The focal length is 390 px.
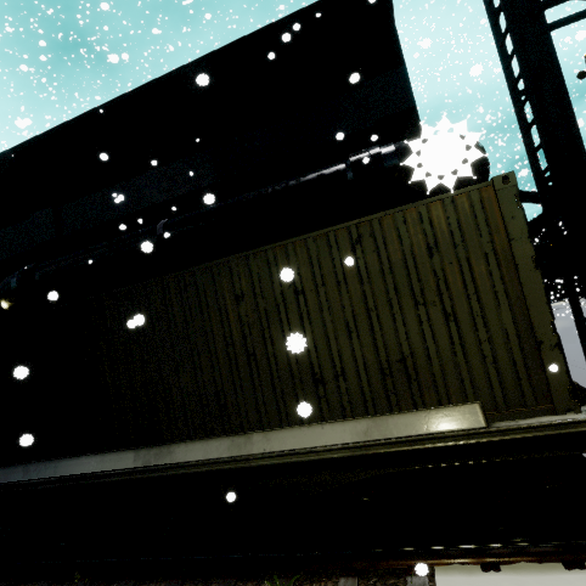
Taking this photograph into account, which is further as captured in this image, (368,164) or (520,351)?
(368,164)

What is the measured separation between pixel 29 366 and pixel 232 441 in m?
3.85

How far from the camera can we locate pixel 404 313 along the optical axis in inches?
185

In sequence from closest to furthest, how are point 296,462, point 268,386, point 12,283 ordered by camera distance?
point 296,462
point 268,386
point 12,283

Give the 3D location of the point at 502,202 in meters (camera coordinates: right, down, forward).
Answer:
(2.30, -0.99, 4.41)

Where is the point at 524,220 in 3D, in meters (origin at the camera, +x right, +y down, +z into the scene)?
(2.50, -0.78, 4.34)

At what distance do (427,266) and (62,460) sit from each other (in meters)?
6.13

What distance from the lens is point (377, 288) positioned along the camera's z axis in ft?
15.8

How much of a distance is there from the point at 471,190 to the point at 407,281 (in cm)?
123

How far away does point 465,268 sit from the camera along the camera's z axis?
178 inches

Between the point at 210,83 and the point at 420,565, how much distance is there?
1153cm

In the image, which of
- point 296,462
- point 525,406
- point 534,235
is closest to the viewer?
point 525,406

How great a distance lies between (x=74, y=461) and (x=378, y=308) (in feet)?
16.9

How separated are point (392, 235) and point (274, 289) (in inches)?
64.5

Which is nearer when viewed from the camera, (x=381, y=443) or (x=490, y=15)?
(x=381, y=443)

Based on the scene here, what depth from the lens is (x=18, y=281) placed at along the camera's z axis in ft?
34.8

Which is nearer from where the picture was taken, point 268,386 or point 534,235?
point 268,386

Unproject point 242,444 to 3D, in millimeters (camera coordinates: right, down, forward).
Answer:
(-670, 1999, 5058)

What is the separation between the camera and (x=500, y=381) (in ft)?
14.4

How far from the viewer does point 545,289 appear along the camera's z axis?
4258 millimetres

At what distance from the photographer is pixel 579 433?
3964 millimetres

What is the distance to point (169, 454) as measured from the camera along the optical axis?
535cm

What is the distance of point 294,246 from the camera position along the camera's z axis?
512cm
